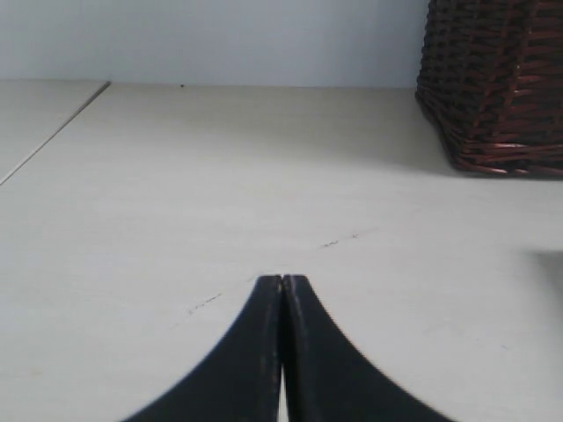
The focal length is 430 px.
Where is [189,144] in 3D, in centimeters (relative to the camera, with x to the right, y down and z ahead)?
(-11.1, -5.8, 53.3)

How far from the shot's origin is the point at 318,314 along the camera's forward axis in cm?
9.3

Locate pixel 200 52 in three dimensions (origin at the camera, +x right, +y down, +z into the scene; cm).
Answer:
(-12.2, -21.2, 66.3)

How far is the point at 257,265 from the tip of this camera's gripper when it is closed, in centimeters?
24.6

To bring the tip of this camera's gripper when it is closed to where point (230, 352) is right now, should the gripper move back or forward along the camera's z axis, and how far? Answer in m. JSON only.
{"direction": "back", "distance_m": 0.042}

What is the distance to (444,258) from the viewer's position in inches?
14.39

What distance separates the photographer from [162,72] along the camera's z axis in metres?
0.69

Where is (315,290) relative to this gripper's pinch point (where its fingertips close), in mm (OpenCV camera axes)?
(26, 46, 220)

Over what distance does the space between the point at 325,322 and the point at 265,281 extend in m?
0.03

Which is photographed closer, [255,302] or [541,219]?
[255,302]

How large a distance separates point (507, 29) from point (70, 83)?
24.27 inches

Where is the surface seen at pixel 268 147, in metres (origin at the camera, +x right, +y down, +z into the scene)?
(-0.014, -0.054, 0.525)

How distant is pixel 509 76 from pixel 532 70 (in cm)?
1.8

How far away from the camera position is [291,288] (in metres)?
0.10

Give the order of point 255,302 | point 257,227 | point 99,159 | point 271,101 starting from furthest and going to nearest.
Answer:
1. point 271,101
2. point 99,159
3. point 257,227
4. point 255,302

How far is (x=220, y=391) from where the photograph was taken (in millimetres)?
66

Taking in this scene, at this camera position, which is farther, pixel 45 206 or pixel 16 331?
pixel 45 206

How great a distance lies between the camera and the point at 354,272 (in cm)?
35.4

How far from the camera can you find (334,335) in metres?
0.09

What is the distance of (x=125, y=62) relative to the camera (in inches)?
26.89

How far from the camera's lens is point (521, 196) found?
43.3cm

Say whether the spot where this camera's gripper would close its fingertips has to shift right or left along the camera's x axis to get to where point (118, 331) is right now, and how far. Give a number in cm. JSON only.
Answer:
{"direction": "left", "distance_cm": 11.8}

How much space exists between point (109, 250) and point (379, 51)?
47.0 centimetres

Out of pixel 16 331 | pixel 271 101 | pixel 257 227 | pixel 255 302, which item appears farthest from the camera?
pixel 271 101

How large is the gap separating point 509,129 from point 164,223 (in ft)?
1.13

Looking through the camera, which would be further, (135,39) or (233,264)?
(135,39)

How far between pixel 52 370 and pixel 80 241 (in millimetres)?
130
